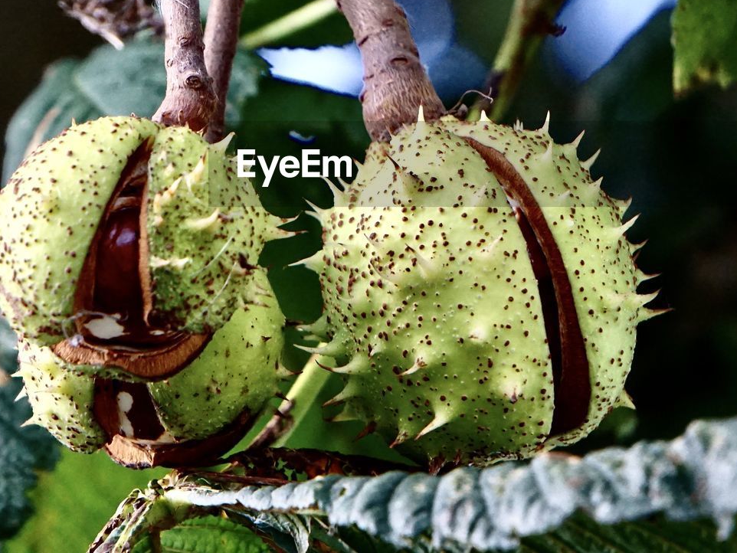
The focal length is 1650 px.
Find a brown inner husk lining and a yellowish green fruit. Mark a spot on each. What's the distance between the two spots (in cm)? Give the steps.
Brown inner husk lining: at (548, 296), depth ≈ 24.0 cm
Yellowish green fruit: at (479, 292), depth ≈ 23.3 cm
Offset in the image plane ≈ 1.1 cm
Depth offset = 24.0 - 23.3 = 0.7 cm
Total distance = sqrt(offset in the image plane^2 + depth offset^2) = sqrt(1.1^2 + 0.7^2) = 1.3 cm
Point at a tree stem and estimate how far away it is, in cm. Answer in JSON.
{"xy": [370, 32], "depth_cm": 25.7}
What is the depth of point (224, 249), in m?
0.23
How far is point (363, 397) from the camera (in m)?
0.24
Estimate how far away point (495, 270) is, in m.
0.23
